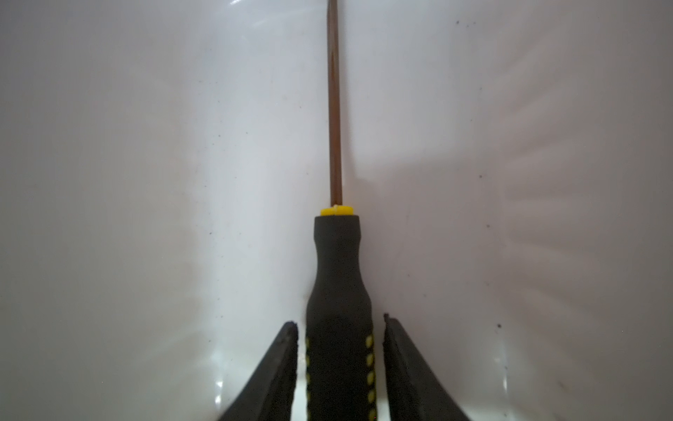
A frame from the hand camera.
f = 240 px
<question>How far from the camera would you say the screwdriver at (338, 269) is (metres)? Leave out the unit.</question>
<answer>0.088</answer>
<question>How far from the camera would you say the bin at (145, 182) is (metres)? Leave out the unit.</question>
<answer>0.094</answer>
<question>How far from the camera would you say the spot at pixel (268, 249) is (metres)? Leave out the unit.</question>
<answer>0.112</answer>
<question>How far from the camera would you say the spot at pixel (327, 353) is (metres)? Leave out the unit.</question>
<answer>0.081</answer>
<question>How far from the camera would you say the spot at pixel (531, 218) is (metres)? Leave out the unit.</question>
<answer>0.095</answer>
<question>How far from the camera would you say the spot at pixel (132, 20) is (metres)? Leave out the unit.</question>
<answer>0.091</answer>
